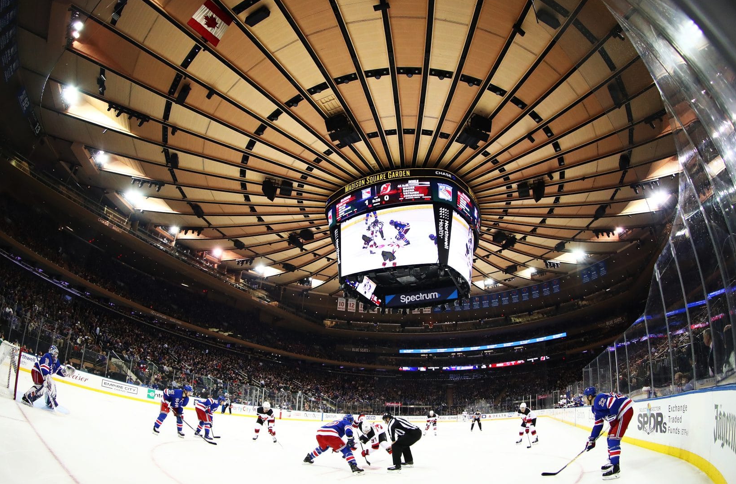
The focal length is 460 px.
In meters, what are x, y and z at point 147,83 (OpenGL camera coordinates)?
(-6.38, 4.58, -13.23)

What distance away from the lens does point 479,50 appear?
1216 centimetres

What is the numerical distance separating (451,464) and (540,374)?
40067 millimetres

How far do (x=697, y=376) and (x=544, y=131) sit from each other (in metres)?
9.61

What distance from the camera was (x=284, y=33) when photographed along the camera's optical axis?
11.6 m

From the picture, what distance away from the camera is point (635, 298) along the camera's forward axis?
3638cm

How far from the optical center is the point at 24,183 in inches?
888

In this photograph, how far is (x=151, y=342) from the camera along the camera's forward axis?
3253cm

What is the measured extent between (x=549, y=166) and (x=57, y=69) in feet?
53.3

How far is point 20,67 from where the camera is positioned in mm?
4115

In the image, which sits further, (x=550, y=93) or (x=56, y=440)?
(x=550, y=93)

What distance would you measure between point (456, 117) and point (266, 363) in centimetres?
3406

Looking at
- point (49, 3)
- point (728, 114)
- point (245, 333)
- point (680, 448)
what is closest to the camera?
point (728, 114)

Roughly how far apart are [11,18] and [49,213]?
78.3ft

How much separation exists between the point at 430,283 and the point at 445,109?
6.76 meters

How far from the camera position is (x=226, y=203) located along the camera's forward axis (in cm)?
2095

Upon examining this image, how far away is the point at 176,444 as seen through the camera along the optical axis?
36.2 feet

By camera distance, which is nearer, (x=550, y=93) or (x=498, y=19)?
(x=498, y=19)

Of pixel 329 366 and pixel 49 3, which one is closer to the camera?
pixel 49 3

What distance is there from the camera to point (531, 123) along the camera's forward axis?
14.9m

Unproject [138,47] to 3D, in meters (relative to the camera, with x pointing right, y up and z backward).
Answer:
(-5.99, 5.08, -11.95)

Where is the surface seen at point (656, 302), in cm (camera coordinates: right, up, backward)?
(648, -136, -1065)

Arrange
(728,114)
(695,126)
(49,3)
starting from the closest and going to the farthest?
(728,114), (695,126), (49,3)
